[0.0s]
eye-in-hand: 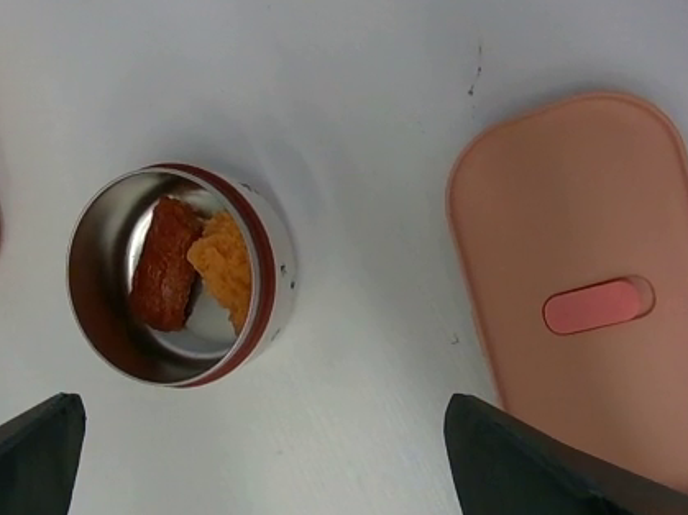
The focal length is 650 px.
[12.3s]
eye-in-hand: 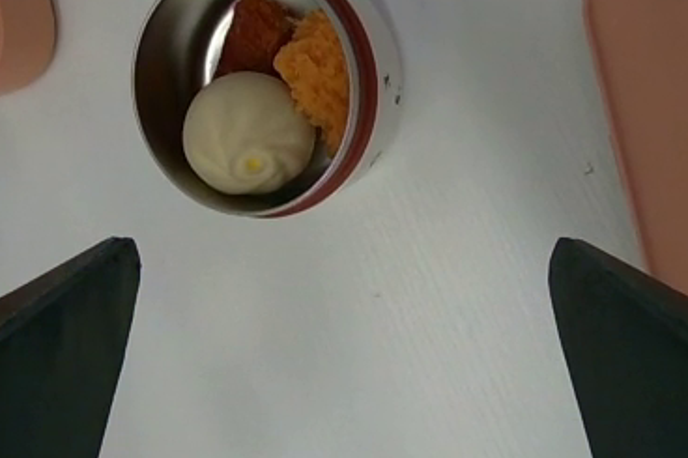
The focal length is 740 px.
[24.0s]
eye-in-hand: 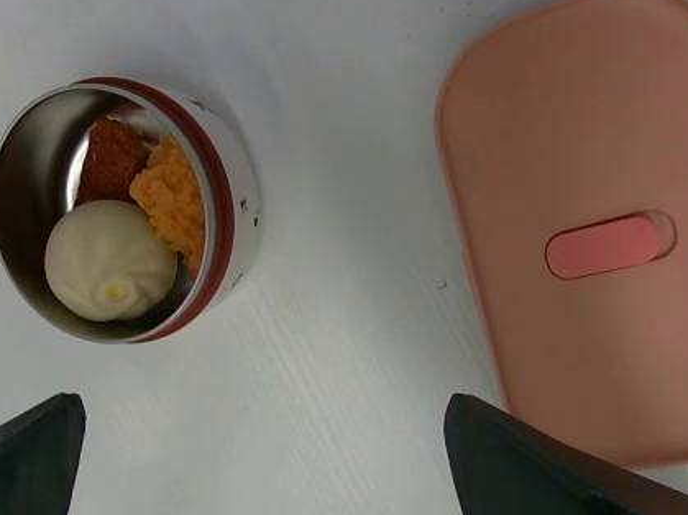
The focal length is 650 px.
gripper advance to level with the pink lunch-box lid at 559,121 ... 138 mm.
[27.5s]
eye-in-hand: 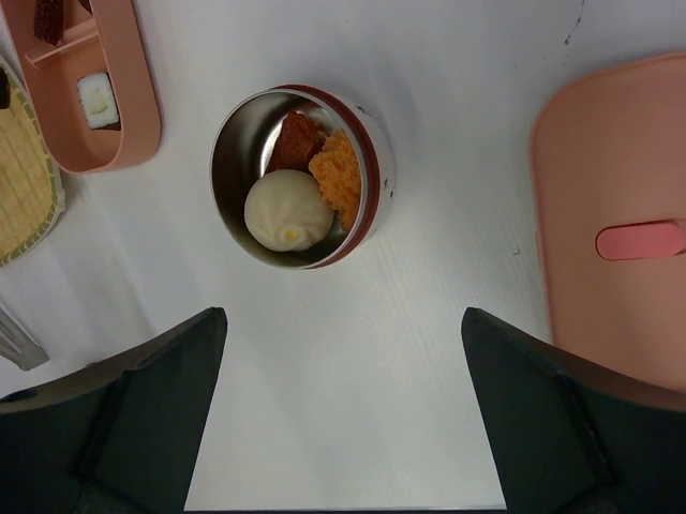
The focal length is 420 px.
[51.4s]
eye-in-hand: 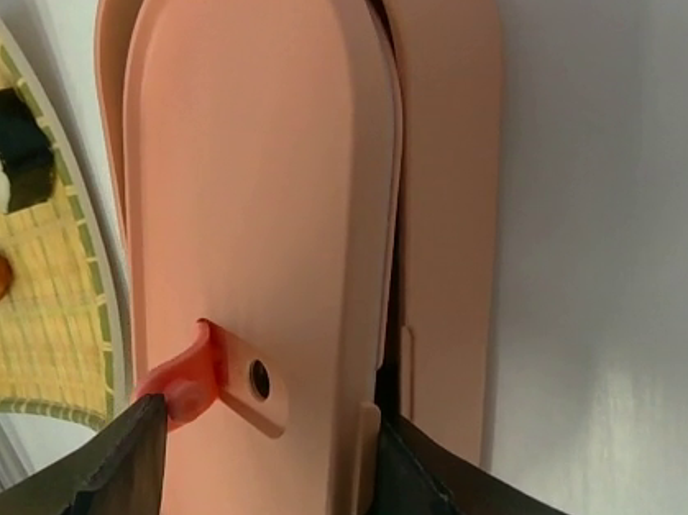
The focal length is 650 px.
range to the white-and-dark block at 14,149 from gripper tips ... 178 mm.
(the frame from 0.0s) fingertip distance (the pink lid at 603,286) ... 211 mm.
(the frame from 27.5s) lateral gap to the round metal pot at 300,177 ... Left: 27 mm.
